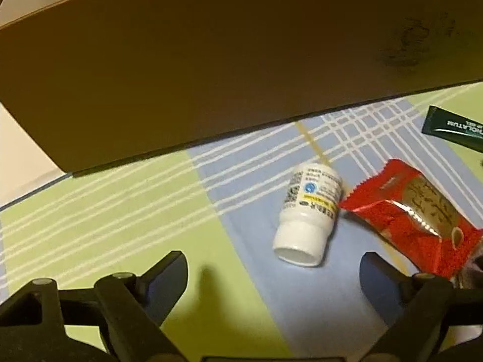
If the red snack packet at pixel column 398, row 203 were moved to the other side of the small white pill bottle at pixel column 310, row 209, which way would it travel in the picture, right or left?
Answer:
Left
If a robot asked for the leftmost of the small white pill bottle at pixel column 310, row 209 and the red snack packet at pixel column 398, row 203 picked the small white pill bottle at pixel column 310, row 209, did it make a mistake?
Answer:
No
